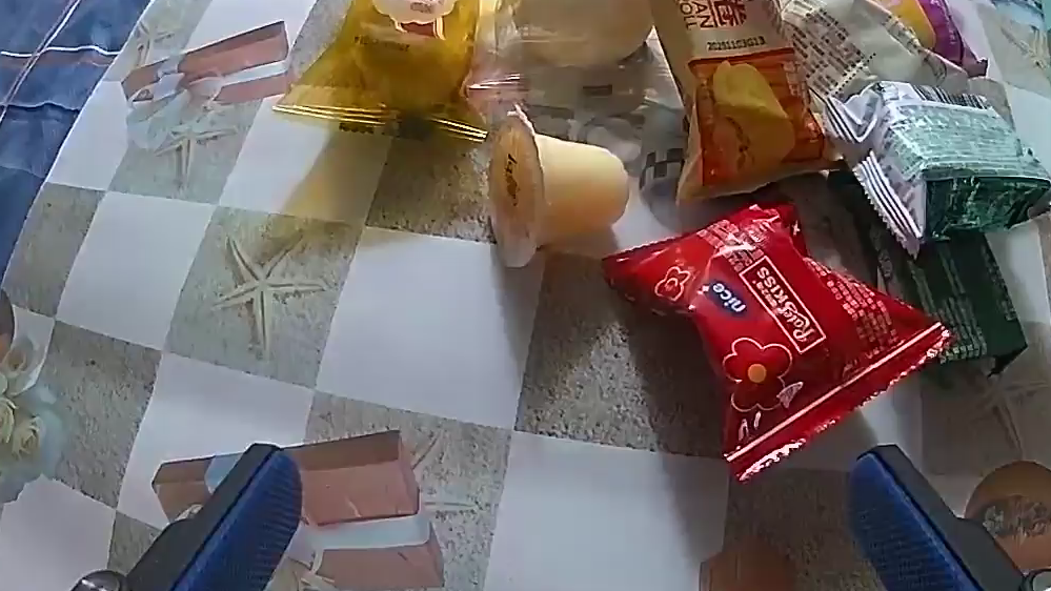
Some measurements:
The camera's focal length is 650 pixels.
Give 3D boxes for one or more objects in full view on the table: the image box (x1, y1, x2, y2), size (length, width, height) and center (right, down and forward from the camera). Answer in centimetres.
1. red snack package: [603, 202, 951, 481], [7.5, 7.2, 4.2], [7.1, 0.5, 17.9] cm

